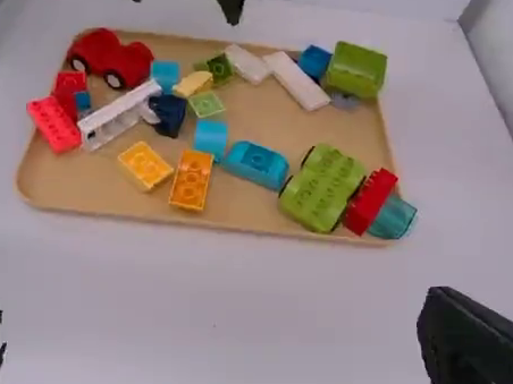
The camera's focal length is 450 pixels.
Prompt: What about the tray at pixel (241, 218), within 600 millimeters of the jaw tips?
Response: Yes

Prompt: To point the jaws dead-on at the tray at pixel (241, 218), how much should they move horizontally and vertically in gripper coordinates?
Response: Right by 29 millimeters and down by 172 millimeters

